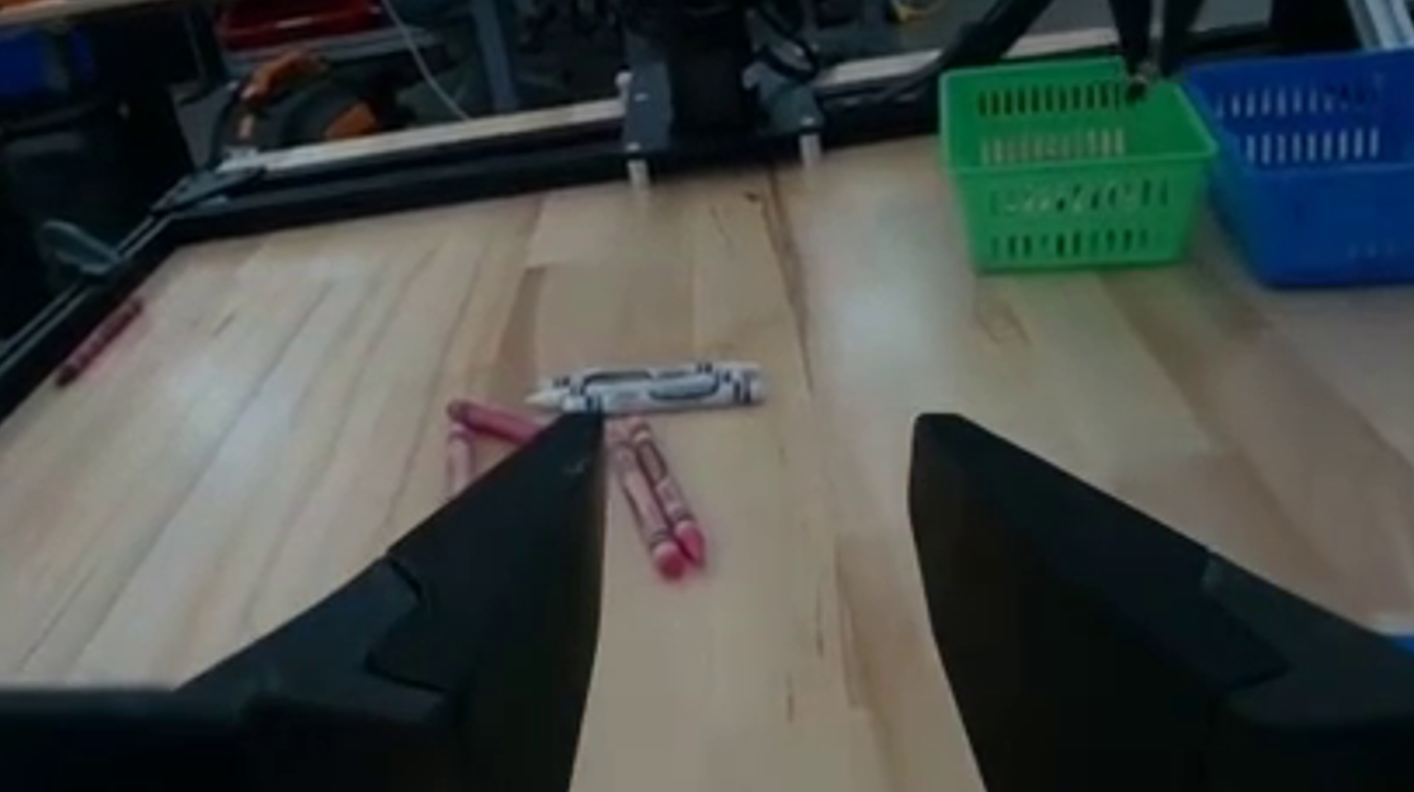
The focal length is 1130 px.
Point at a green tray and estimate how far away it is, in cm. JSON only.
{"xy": [1023, 130], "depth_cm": 61.2}
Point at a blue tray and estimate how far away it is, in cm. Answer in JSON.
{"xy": [1384, 171], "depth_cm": 42.3}
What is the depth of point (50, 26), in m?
2.724
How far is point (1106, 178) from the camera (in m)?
0.477
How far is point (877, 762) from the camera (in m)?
0.286
